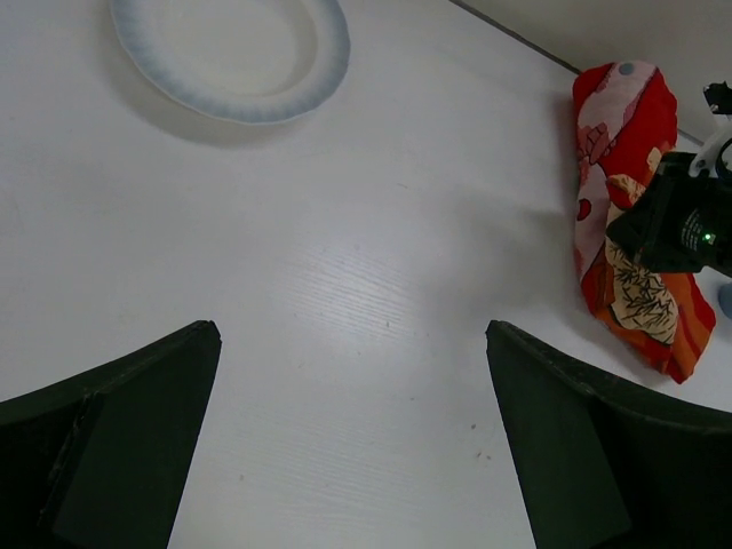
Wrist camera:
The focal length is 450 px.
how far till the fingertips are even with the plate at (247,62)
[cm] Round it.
Around 35 centimetres forward.
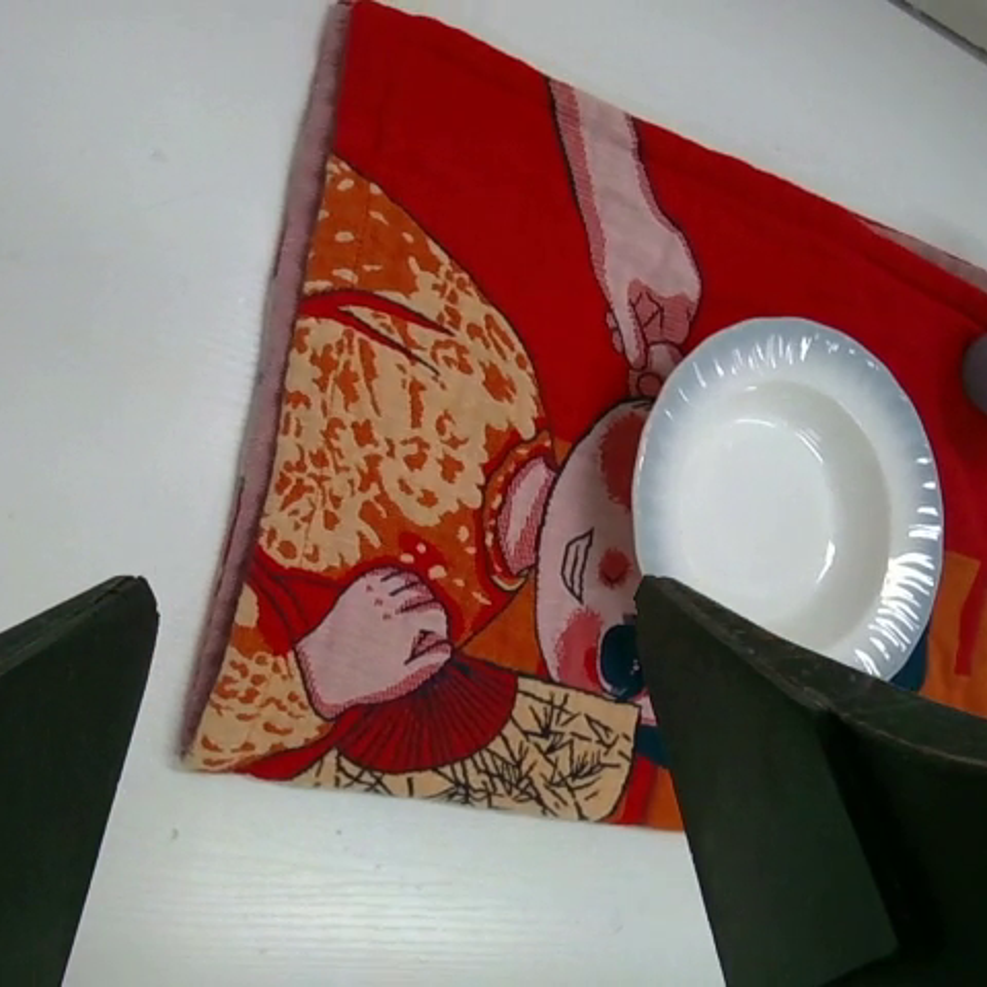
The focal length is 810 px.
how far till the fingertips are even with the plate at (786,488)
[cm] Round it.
Around 21 centimetres forward.
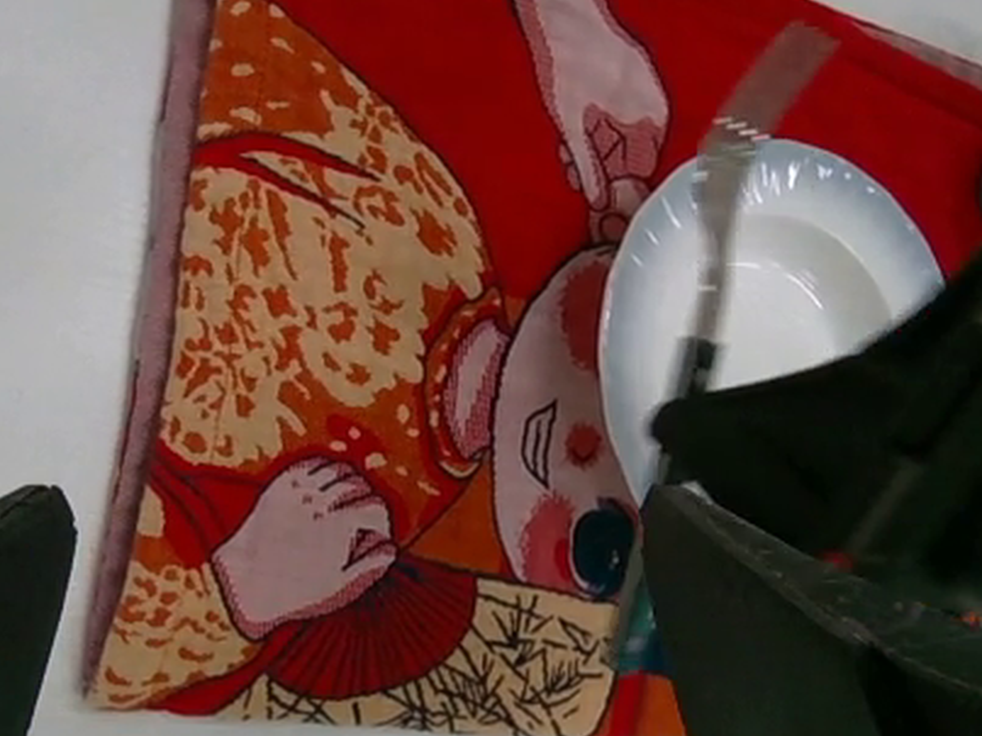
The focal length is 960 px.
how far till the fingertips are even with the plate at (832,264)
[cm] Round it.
Around 25 centimetres forward.
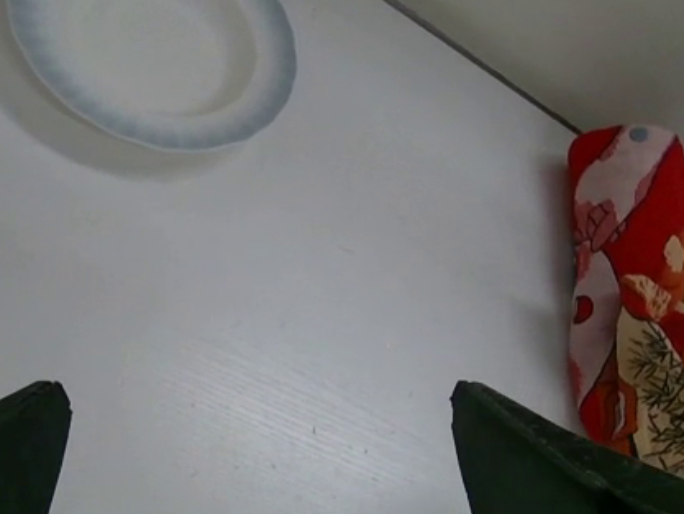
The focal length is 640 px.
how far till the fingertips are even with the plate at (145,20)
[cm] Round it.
Around 40 centimetres forward.
